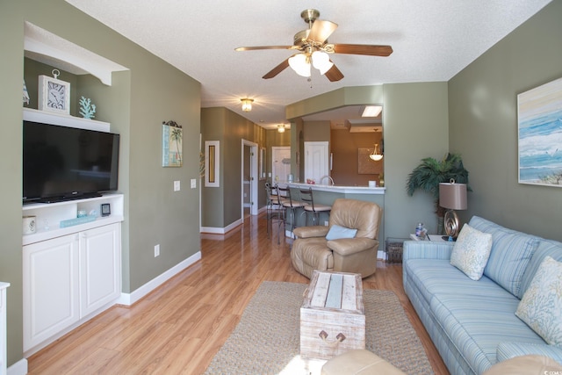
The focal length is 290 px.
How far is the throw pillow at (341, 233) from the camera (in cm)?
365.7
